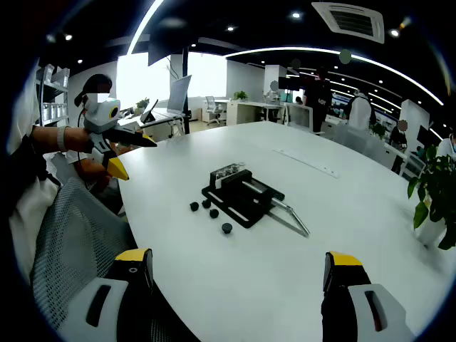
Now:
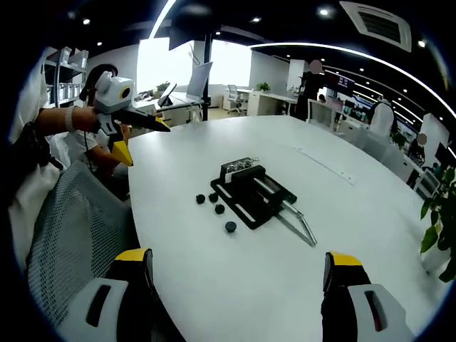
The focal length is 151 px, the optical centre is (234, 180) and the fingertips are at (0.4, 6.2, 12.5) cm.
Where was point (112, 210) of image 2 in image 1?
[110, 225]
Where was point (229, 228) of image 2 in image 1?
[226, 229]
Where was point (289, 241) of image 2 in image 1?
[283, 235]
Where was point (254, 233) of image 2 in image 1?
[249, 231]
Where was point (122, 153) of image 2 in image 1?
[118, 168]
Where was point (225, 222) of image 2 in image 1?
[221, 224]
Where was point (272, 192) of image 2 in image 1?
[261, 192]
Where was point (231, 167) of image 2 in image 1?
[220, 174]
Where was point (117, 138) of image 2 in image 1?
[111, 155]
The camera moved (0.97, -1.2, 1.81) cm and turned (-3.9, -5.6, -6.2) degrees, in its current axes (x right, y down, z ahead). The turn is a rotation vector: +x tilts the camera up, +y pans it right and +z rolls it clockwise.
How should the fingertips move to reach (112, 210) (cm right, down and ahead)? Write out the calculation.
In image 1: (110, 225)
Lens distortion: too large to triangulate
Estimated depth ≈ 22.2 cm
Right of the camera ≈ -23.9 cm
Down from the camera ≈ 5.9 cm
From the fingertips = (right, down, depth) − fingertips = (-23.9, 5.9, 22.2) − (0.4, 6.2, 12.5) = (-24.3, -0.3, 9.7) cm
If I closed now, would that point be between the fingertips? no
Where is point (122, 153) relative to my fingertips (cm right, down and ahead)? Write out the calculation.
In image 1: (118, 168)
Lens distortion: too large to triangulate
Estimated depth ≈ 19.2 cm
Right of the camera ≈ -18.0 cm
Down from the camera ≈ -4.3 cm
From the fingertips = (right, down, depth) − fingertips = (-18.0, -4.3, 19.2) − (0.4, 6.2, 12.5) = (-18.4, -10.5, 6.7) cm
If I closed now, would that point be between the fingertips? no
